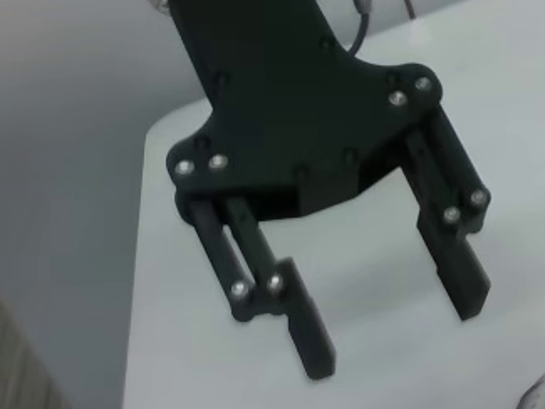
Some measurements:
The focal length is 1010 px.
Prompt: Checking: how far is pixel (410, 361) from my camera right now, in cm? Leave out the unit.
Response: 44.9

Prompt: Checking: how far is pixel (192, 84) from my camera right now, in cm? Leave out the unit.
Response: 77.8

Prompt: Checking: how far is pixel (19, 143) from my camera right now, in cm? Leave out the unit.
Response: 79.8

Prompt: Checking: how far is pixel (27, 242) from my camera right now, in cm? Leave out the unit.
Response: 84.6

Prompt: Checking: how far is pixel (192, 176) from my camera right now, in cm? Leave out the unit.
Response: 32.0

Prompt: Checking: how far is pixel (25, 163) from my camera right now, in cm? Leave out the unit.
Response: 80.7

